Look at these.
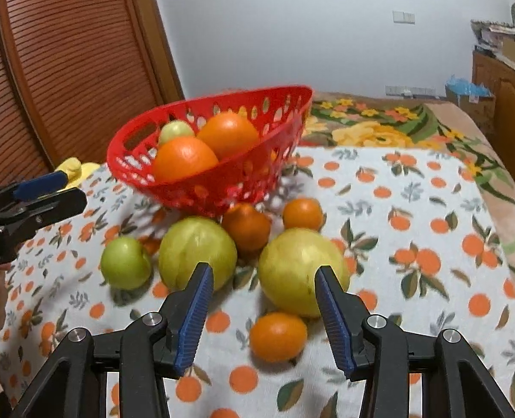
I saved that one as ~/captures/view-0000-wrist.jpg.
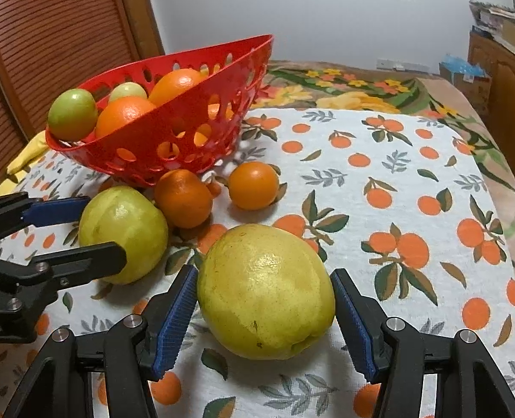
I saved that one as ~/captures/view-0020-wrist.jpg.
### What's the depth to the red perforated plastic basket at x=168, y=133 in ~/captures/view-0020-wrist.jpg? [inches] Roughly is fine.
6 inches

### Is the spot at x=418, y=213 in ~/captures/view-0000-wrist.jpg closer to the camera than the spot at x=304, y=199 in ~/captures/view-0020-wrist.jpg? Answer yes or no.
no

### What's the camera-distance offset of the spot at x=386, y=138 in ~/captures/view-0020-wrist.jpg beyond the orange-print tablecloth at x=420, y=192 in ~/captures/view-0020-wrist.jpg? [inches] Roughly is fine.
2 inches

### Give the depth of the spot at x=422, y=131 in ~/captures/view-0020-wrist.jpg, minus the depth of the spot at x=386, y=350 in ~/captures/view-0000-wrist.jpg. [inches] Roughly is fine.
7 inches

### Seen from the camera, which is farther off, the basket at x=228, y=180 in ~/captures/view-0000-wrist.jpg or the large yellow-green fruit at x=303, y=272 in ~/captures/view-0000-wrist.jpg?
the basket

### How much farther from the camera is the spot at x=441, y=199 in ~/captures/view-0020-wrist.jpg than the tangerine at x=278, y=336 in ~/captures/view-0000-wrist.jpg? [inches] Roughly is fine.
1 inch

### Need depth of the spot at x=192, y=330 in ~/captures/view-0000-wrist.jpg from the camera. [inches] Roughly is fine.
3 inches

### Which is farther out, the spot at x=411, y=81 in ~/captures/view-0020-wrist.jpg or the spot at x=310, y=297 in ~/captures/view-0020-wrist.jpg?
the spot at x=411, y=81 in ~/captures/view-0020-wrist.jpg

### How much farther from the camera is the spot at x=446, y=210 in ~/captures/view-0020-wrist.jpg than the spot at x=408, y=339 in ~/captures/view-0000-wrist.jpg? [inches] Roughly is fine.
4 inches

